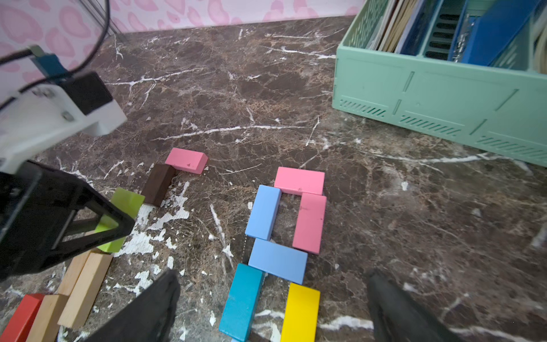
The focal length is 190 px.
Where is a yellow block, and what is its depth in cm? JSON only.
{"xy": [302, 301], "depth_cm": 18.6}
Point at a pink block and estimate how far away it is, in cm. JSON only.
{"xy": [306, 241], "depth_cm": 20.9}
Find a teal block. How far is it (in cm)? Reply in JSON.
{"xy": [238, 314], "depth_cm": 19.2}
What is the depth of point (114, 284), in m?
0.25
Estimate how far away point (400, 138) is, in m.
0.25
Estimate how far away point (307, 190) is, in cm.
23.3
